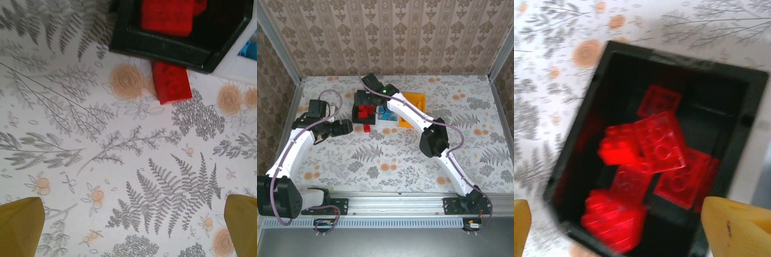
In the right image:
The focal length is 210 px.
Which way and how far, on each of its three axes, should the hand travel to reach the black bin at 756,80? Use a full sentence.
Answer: From the current fingertip position, the black bin at 756,80 is reached by moving 3.5 inches right, 1.7 inches up and 2.4 inches forward.
